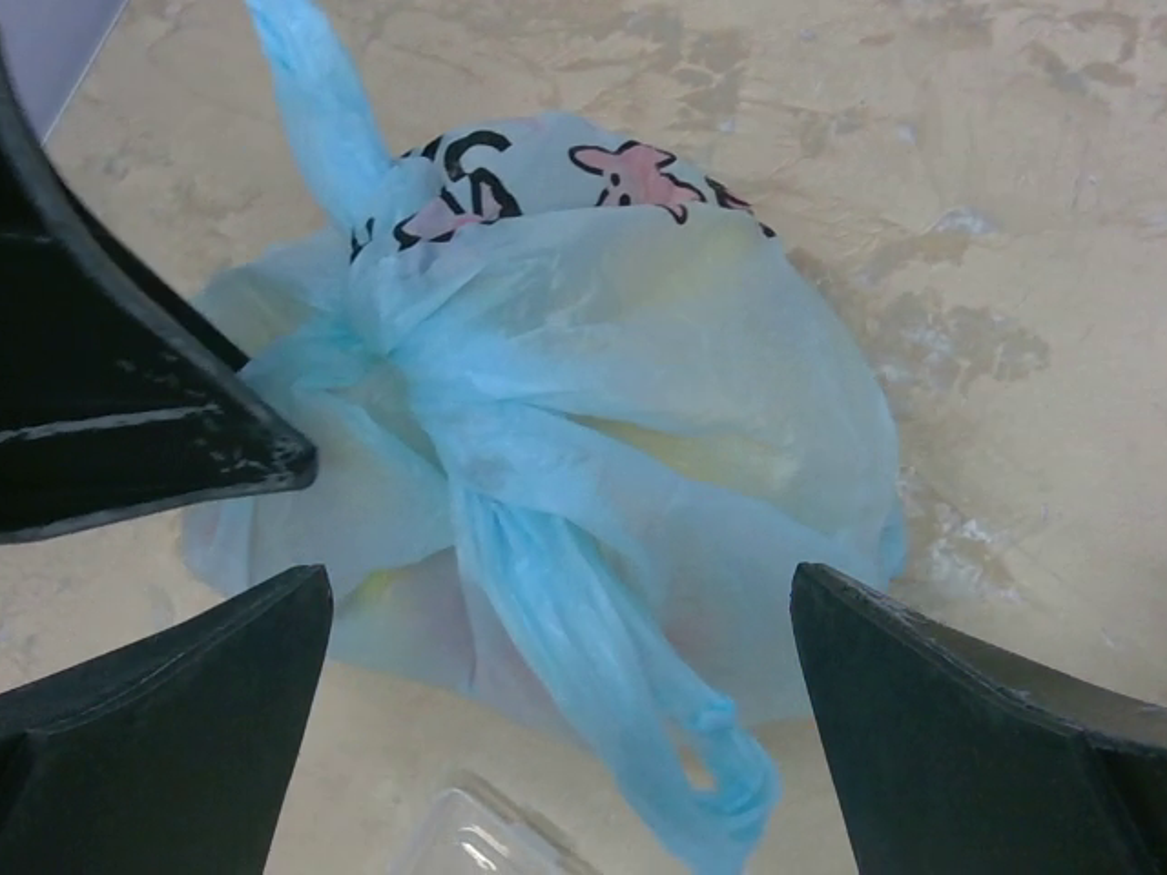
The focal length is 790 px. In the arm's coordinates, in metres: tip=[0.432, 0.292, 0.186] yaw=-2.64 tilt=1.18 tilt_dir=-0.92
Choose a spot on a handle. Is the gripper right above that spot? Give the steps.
Handle: pixel (564, 620)
Going straight down, the gripper lands at: (611, 611)
Offset right in the image ~ -0.011 m
Offset up in the image ~ -0.002 m
Image right, in the arm's axes = (cos(yaw), sin(yaw)) = (cos(-2.64), sin(-2.64)) = (-0.877, -0.481)
Image up, in the arm's axes = (-sin(yaw), cos(yaw)) = (0.481, -0.877)
Move = offset right * image right + offset up * image up = -0.011 * (-0.877, -0.481) + (-0.002) * (0.481, -0.877) = (0.009, 0.007) m
Target = tip + move = (0.432, 0.292) + (0.009, 0.007) = (0.441, 0.299) m
Distance to move = sqrt(0.009**2 + 0.007**2) = 0.011 m
Lined up (within 0.02 m)? 0.011 < 0.02, so yes
